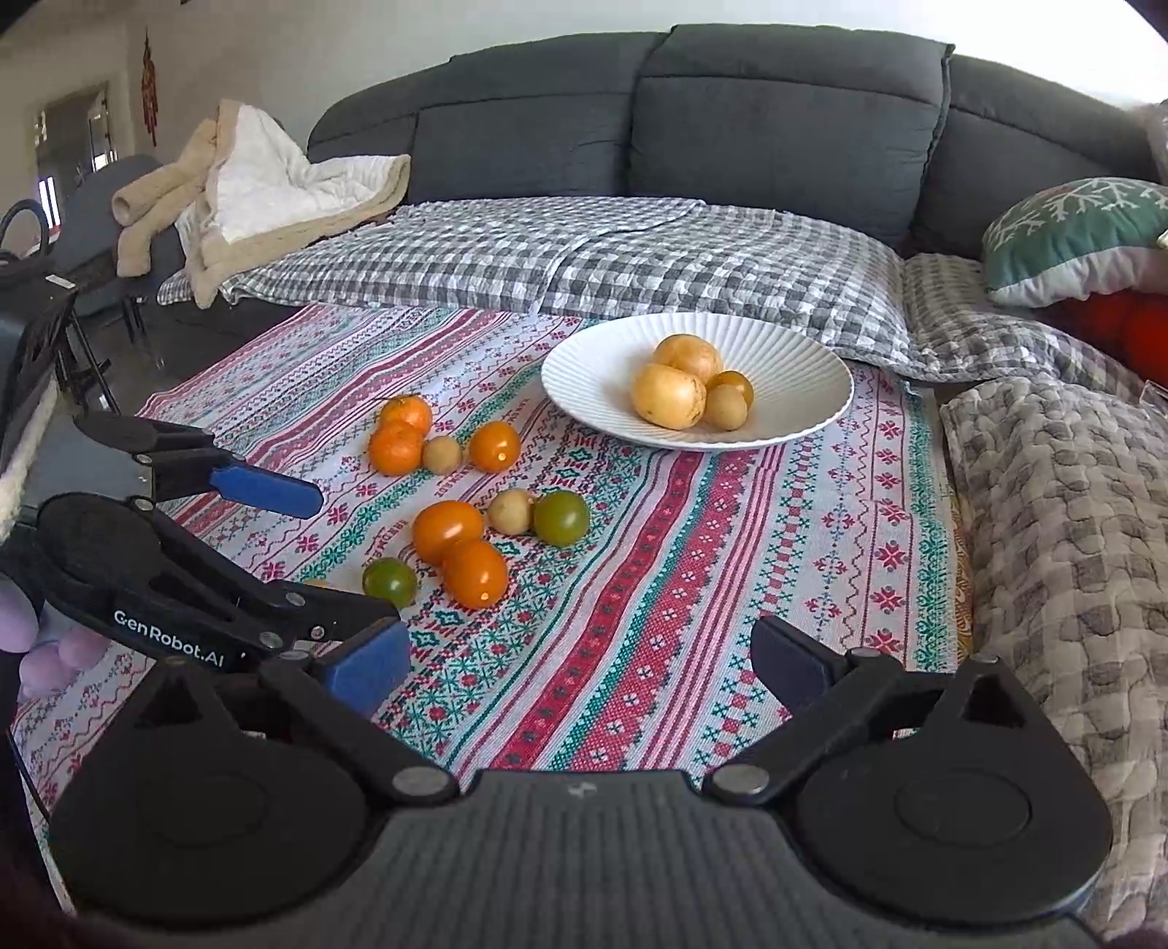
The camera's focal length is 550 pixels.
**Of right or left, which half of the picture contains the part of the patterned cloth at <1040, 472>?**
right

**If the left and right halves of the photo were swapped, would the part of the white ribbed plate at <801, 380> end up in the right half?**
no

